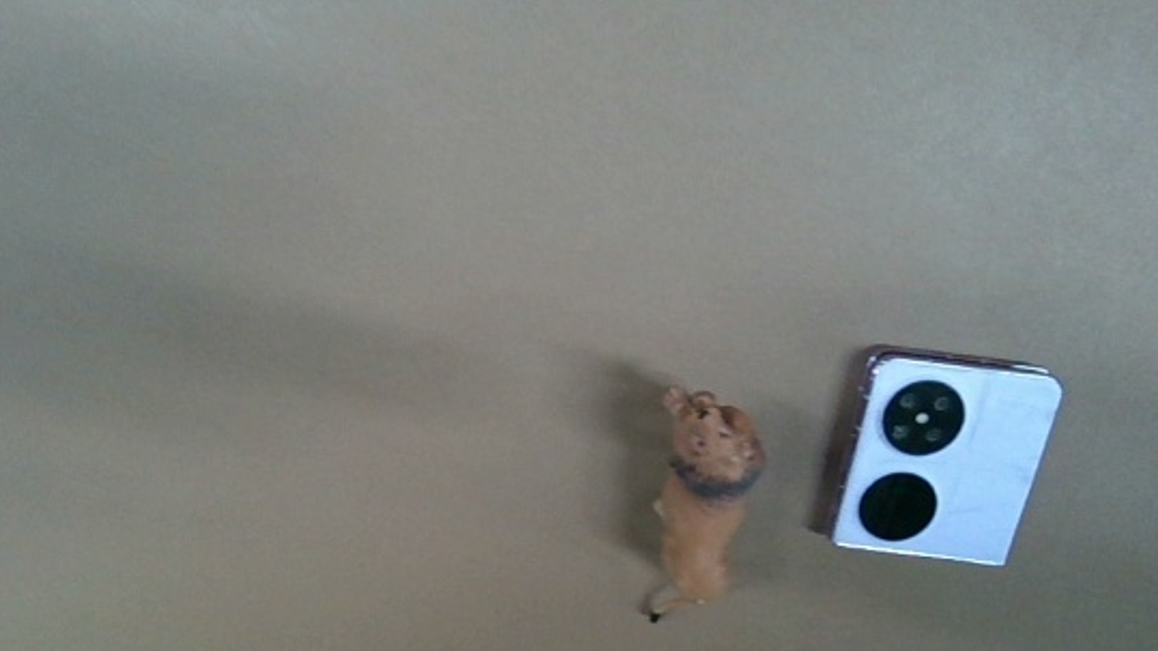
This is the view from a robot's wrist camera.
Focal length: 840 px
Tell me how wide the phone near [948, 430] is. (Unit: inches) A rough figure will do.
3
